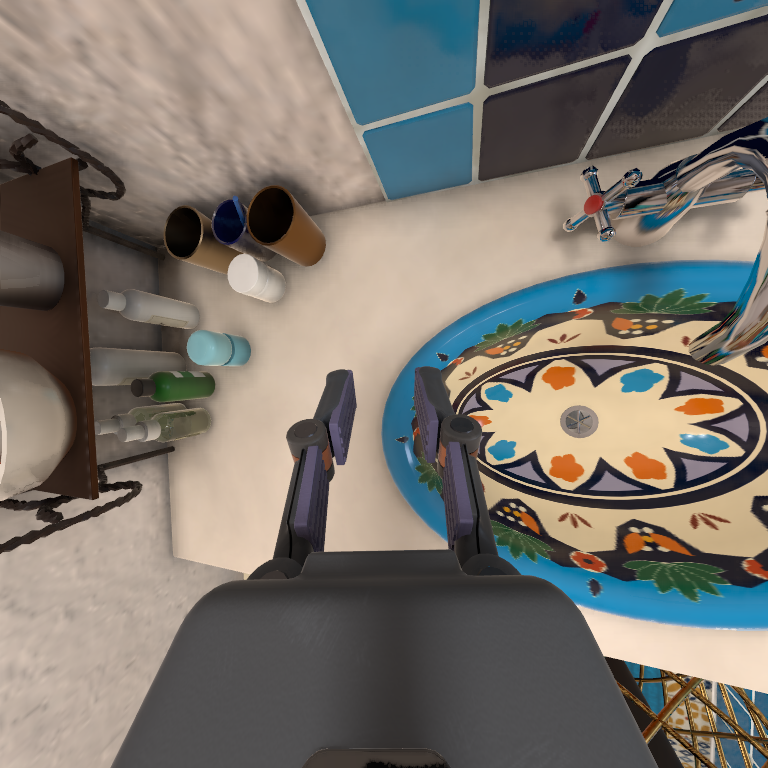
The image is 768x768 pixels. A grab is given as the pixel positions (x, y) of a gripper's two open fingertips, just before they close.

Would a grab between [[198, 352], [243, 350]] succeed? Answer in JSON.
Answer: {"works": true}

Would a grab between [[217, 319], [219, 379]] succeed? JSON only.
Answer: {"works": true}

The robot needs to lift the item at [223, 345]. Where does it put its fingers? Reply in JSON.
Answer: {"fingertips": [[218, 373], [221, 325]]}

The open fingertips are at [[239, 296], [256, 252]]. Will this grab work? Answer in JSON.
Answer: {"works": false, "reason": "slips"}

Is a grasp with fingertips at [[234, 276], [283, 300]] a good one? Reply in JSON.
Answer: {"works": true}

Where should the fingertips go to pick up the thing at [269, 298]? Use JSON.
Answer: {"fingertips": [[253, 302], [270, 260]]}

